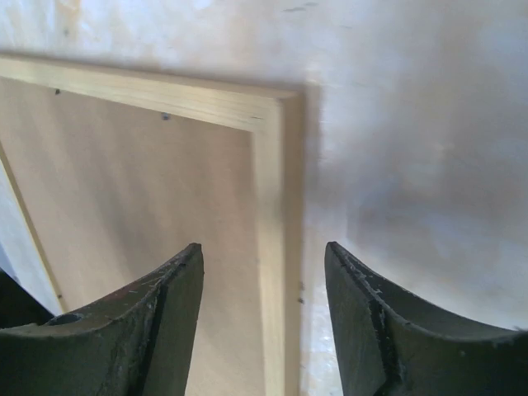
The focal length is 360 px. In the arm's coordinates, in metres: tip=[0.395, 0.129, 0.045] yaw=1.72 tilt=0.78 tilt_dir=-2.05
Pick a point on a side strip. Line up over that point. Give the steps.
Side strip: pixel (270, 206)
Spot straight below the gripper: (301, 224)
Offset right in the image ≈ -0.016 m
Offset up in the image ≈ 0.005 m
Image right, in the arm's axes = (cos(yaw), sin(yaw)) = (cos(1.72), sin(1.72)) = (-0.149, 0.989)
Image up, in the arm's axes = (-sin(yaw), cos(yaw)) = (-0.989, -0.149)
Move = offset right * image right + offset up * image up = -0.016 * (-0.149, 0.989) + 0.005 * (-0.989, -0.149) = (-0.003, -0.017) m
Goal = tip + move = (0.395, 0.129) + (-0.003, -0.017) = (0.392, 0.112) m
Length of the move = sqrt((-0.003)^2 + (-0.017)^2) = 0.017 m
Lined up before moving (within 0.02 m)? 0.017 < 0.02, so yes
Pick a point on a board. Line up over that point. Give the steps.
Board: pixel (113, 190)
Spot straight below the gripper: (301, 224)
Offset right in the image ≈ -0.177 m
Offset up in the image ≈ -0.031 m, after correcting for the viewing angle (in raw pixels, the point is above the landing spot)
Image right, in the arm's axes = (cos(yaw), sin(yaw)) = (cos(1.72), sin(1.72)) = (-0.149, 0.989)
Image up, in the arm's axes = (-sin(yaw), cos(yaw)) = (-0.989, -0.149)
Move = offset right * image right + offset up * image up = -0.177 * (-0.149, 0.989) + (-0.031) * (-0.989, -0.149) = (0.057, -0.170) m
Goal = tip + move = (0.395, 0.129) + (0.057, -0.170) = (0.452, -0.041) m
Length of the move = sqrt(0.057^2 + (-0.170)^2) = 0.179 m
Lined up before moving (within 0.02 m)? 0.179 >= 0.02, so no
